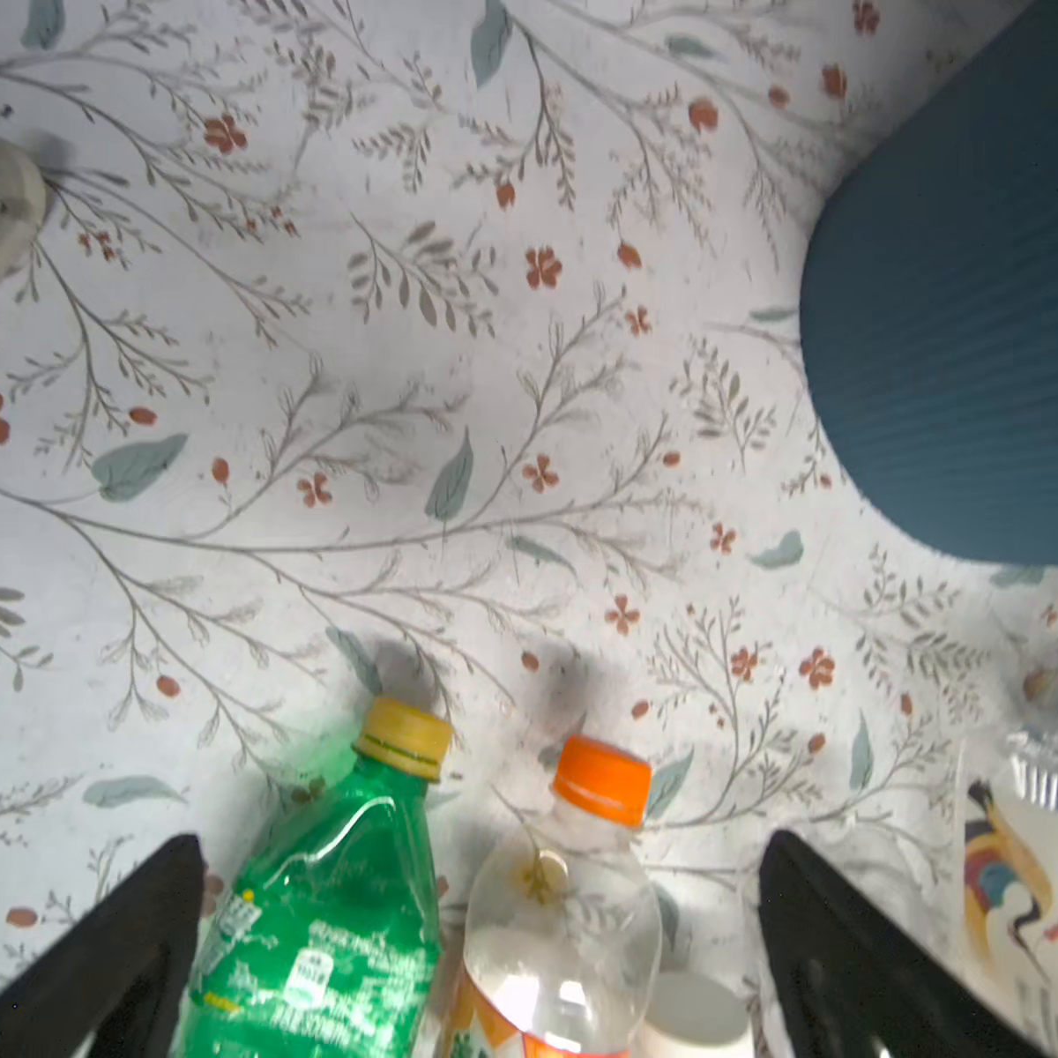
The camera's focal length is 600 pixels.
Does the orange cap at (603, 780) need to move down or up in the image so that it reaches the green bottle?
down
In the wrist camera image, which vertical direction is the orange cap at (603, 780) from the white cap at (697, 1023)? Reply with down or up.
up
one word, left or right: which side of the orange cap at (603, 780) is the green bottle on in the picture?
left
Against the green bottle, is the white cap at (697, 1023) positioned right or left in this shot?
right
